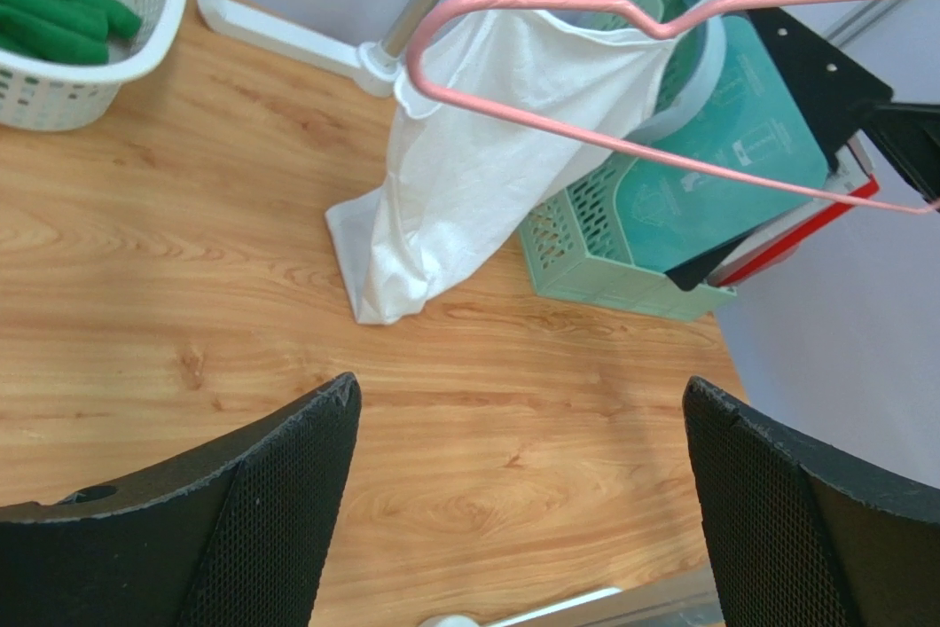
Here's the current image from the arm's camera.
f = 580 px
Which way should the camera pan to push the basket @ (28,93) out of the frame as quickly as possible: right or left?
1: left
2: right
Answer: 2
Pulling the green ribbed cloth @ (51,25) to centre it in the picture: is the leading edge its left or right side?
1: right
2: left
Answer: 1
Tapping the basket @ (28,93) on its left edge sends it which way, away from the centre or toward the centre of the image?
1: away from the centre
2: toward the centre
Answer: 2
